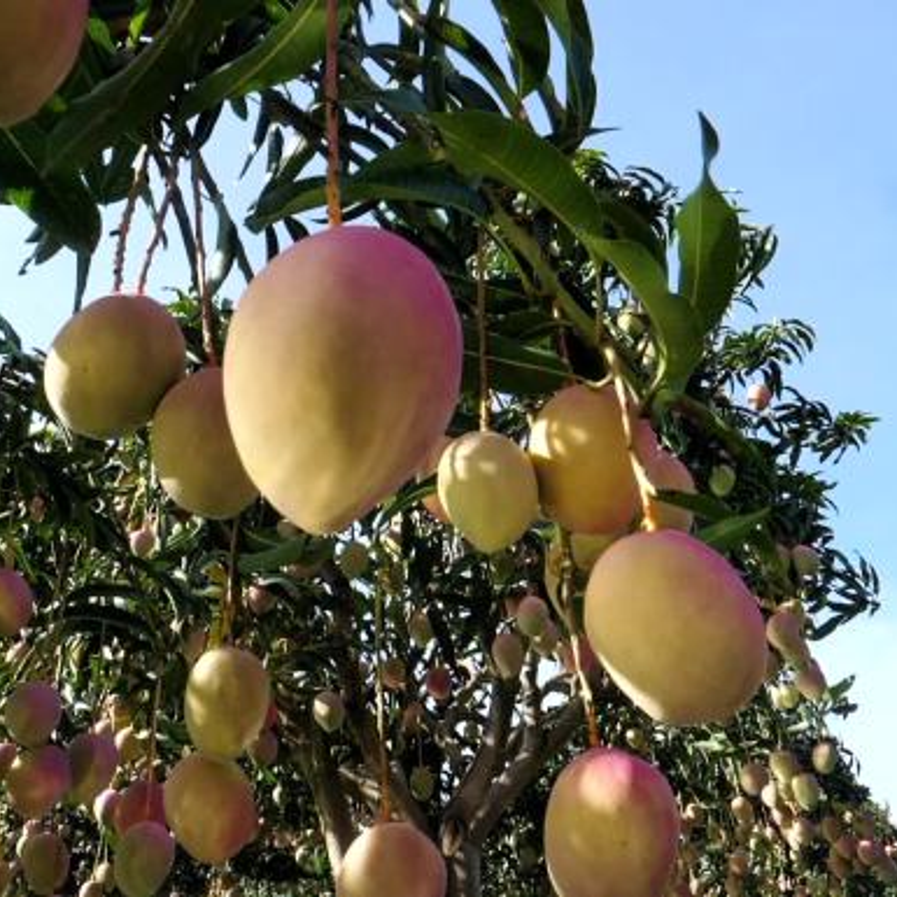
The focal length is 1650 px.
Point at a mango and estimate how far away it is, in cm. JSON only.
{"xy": [341, 373], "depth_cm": 62.6}
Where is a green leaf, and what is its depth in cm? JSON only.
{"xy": [576, 215], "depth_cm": 75.6}
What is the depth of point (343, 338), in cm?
62.5
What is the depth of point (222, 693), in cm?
105.4
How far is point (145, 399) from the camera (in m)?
0.851
